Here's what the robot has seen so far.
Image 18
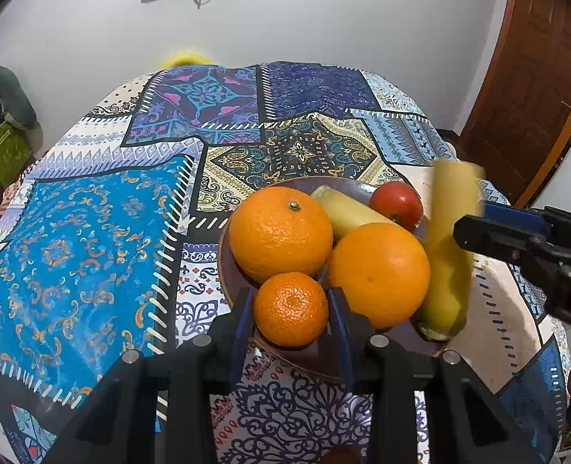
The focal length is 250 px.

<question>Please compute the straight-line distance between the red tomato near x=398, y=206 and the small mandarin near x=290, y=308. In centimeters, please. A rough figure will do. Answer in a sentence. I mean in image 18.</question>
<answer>That's roughly 13 cm.</answer>
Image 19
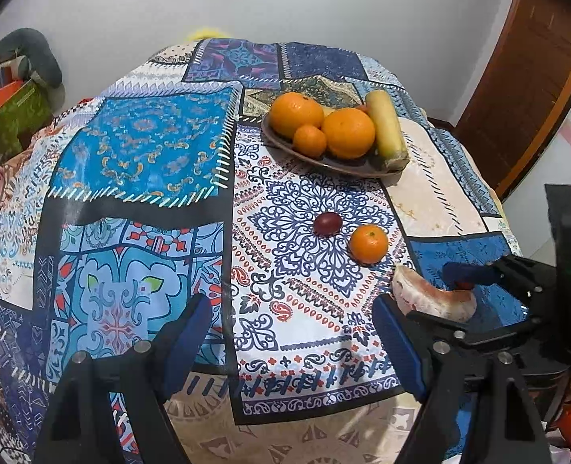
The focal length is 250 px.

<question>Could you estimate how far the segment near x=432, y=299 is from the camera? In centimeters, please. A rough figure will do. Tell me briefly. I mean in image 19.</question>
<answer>Looks like 17 cm.</answer>
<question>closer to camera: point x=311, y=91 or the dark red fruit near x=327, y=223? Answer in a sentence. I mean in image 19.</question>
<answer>Pretty sure it's the dark red fruit near x=327, y=223.</answer>
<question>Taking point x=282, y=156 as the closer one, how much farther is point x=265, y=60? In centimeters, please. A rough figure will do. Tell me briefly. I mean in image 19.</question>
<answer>20 cm behind.</answer>
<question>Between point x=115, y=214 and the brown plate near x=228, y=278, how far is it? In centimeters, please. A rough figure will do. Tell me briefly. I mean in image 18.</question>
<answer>Best guess: 15 cm.</answer>
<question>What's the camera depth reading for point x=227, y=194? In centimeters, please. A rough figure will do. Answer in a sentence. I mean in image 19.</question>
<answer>Its depth is about 22 cm.</answer>
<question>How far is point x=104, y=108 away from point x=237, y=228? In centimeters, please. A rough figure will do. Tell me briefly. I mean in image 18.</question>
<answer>Somewhere around 35 cm.</answer>
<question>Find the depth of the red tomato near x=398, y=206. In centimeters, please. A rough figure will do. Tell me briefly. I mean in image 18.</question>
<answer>Estimated at 18 cm.</answer>
